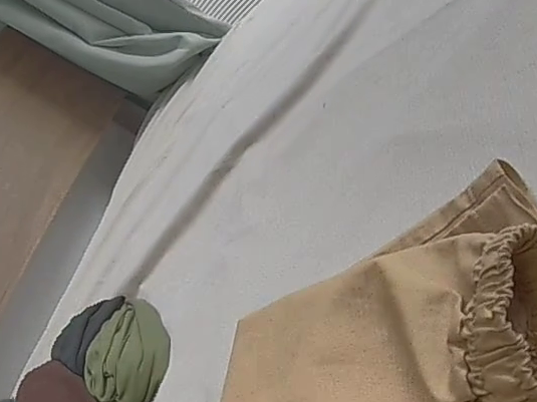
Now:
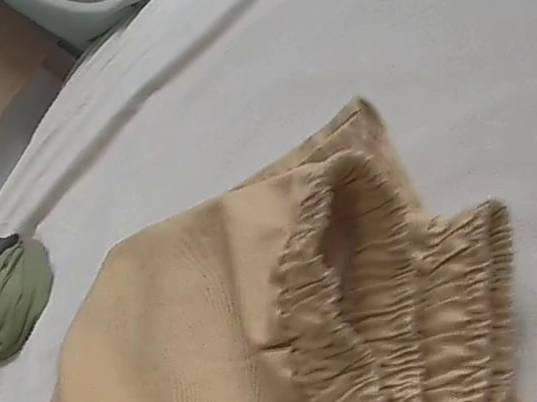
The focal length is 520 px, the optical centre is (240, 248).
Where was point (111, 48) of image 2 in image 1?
[184, 99]
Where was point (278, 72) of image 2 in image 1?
[392, 127]
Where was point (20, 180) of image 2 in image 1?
[109, 238]
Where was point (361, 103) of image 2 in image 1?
[503, 166]
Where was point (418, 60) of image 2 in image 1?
out of view
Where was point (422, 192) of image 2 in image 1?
out of view
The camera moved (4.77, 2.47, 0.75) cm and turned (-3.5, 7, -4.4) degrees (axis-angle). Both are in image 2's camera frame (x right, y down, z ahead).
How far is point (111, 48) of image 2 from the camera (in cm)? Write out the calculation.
Match in image 1: (184, 99)
Lens distortion: too large to triangulate
Depth by eye ≈ 110.0 cm
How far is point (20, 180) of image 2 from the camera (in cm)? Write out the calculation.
Match in image 1: (109, 238)
Lens distortion: too large to triangulate
Depth by eye ≈ 90.8 cm
